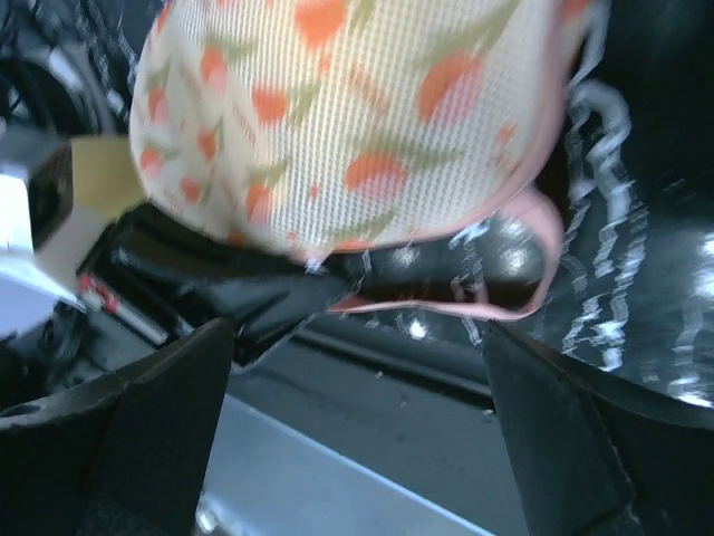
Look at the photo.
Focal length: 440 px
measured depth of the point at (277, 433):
48.7 cm
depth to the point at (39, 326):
19.7 cm
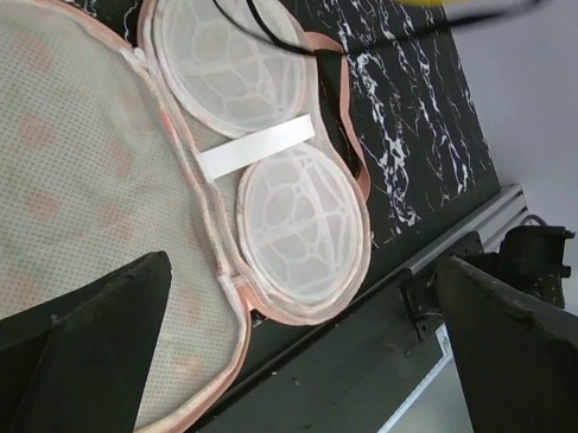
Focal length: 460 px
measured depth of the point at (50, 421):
8.5 cm
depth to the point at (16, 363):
7.5 cm
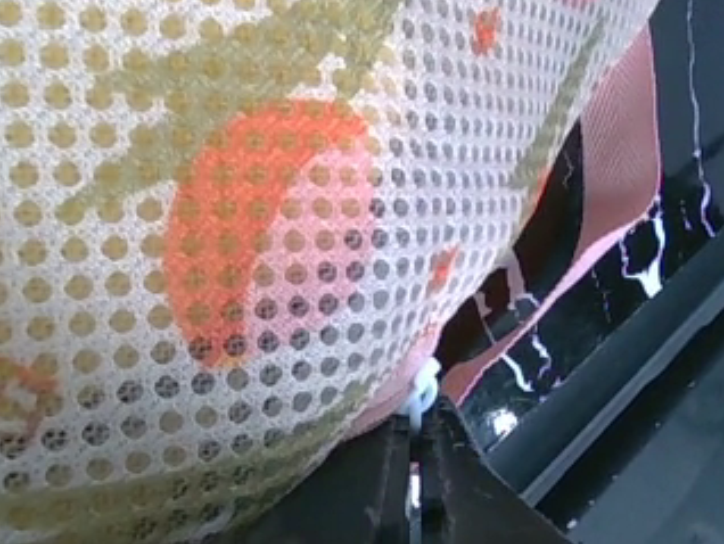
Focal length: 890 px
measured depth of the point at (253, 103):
8.9 cm
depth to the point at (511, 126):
12.0 cm
